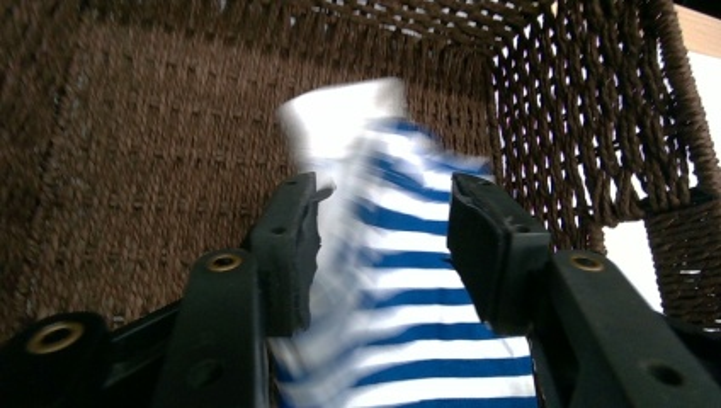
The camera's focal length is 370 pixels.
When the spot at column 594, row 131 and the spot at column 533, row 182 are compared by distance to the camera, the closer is the spot at column 594, row 131.
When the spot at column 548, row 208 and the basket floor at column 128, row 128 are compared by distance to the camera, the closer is the basket floor at column 128, row 128.
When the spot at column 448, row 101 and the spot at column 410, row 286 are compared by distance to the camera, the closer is the spot at column 410, row 286.
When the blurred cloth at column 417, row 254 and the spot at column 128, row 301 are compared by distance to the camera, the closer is the spot at column 128, row 301.
